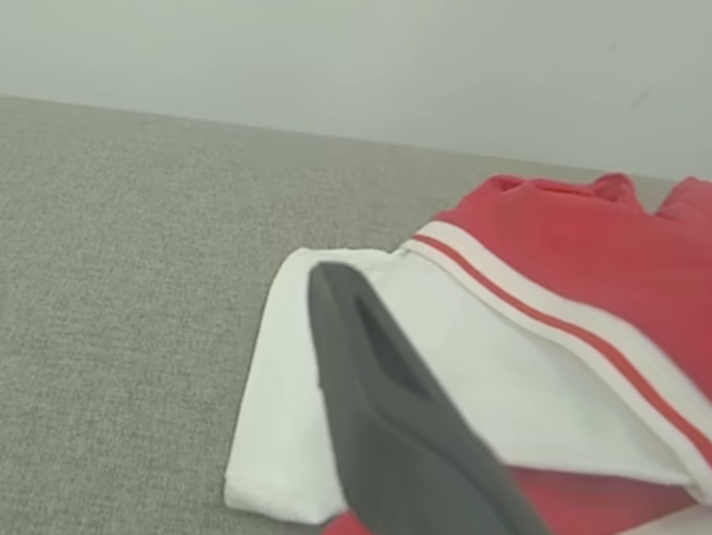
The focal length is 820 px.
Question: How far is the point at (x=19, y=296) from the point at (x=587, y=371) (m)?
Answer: Roughly 0.188 m.

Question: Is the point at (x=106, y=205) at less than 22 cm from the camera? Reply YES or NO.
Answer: NO

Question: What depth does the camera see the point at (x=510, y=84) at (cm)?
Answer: That's 66.1 cm.

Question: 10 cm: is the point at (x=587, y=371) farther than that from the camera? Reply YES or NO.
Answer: YES

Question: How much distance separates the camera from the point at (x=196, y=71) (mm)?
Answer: 623 mm from the camera.

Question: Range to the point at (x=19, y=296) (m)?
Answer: It's about 0.280 m away.

